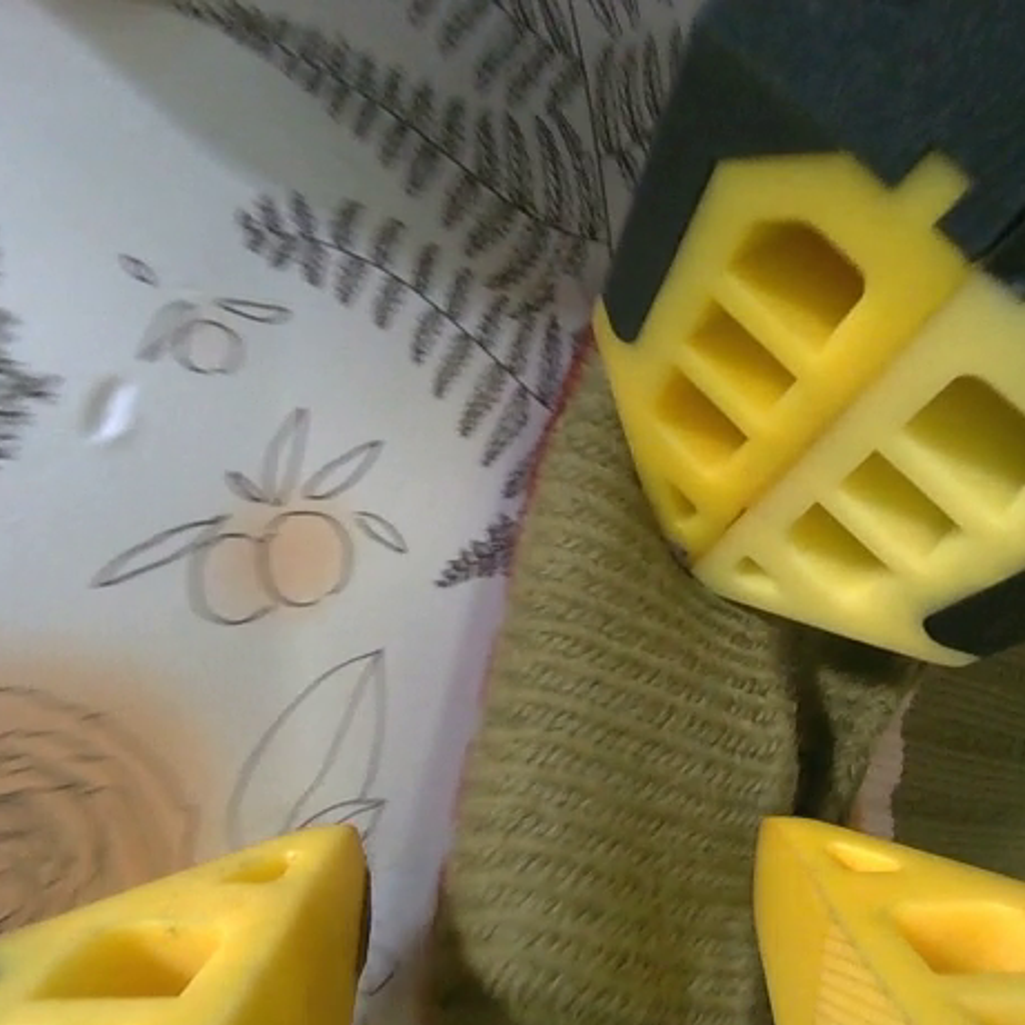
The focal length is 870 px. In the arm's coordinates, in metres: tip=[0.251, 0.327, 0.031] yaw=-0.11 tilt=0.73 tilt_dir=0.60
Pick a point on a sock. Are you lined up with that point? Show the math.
Sock: pixel (612, 737)
Going straight down, the gripper lands at: (562, 863)
Error right in the image ~ 0.007 m
Error up in the image ~ 0.013 m
Image right, in the arm's axes = (cos(yaw), sin(yaw)) = (cos(-0.11), sin(-0.11)) = (0.994, -0.110)
Image up, in the arm's axes = (-sin(yaw), cos(yaw)) = (0.110, 0.994)
Move = error right * image right + error up * image up = 0.007 * (0.994, -0.110) + 0.013 * (0.110, 0.994) = (0.008, 0.012) m
New position = tip + move = (0.251, 0.327) + (0.008, 0.012) = (0.259, 0.339) m
Distance to move = sqrt(0.008**2 + 0.012**2) = 0.014 m
Lined up (within 0.02 m)? 0.014 < 0.02, so yes
